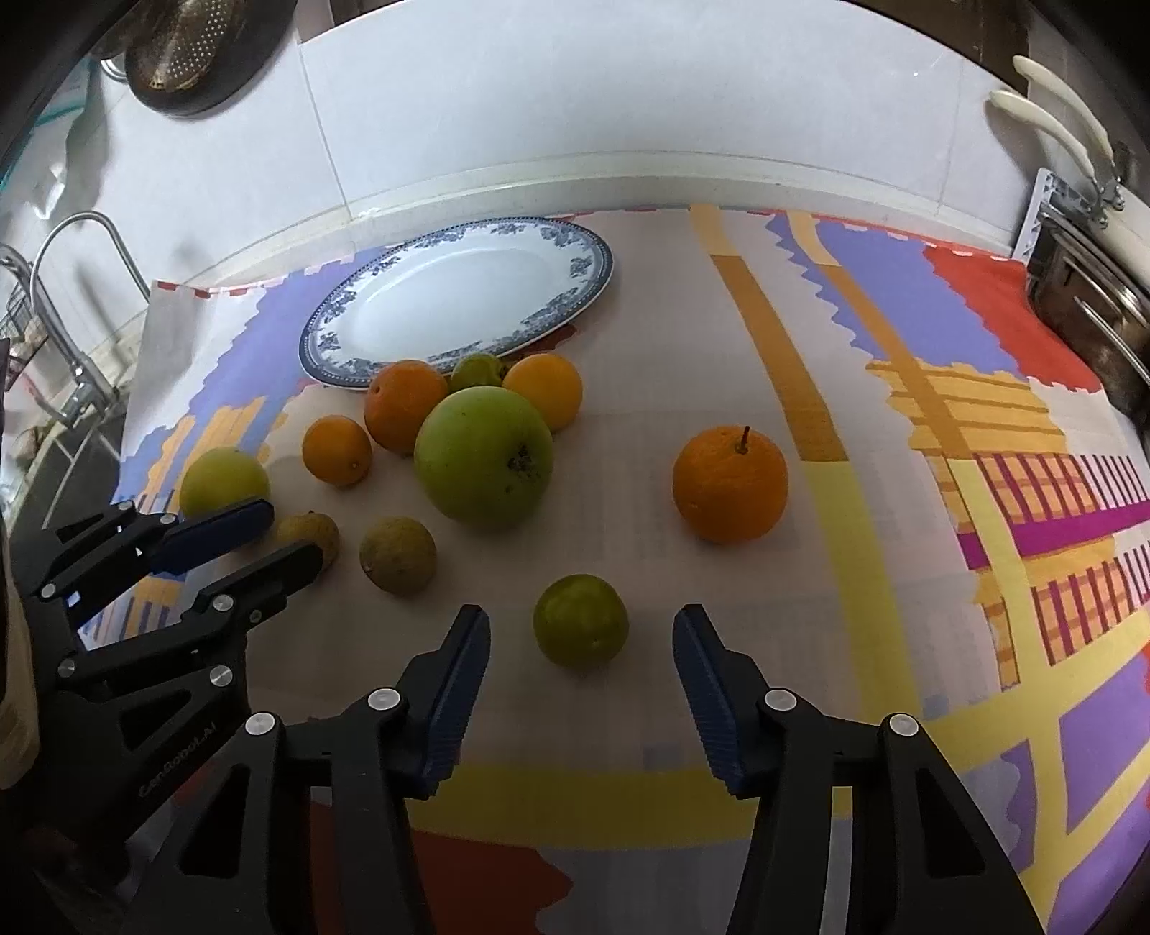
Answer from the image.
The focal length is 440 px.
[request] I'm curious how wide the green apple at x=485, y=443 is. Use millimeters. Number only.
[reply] 47
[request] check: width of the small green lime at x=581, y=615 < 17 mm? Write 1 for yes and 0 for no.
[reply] 0
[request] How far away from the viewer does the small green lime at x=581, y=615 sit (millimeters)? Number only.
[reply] 120
